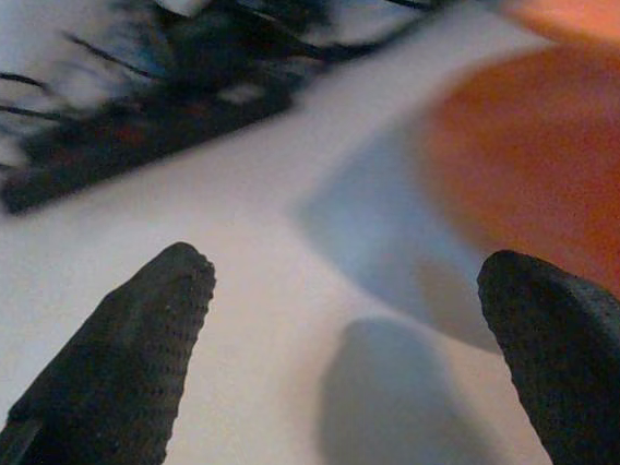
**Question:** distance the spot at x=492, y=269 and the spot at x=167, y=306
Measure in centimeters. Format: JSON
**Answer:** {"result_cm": 7}

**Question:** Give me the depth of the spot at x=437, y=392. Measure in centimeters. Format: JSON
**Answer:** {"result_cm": 12}

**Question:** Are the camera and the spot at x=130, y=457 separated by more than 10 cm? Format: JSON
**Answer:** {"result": false}

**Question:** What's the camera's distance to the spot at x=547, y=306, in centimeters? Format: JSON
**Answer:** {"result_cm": 7}

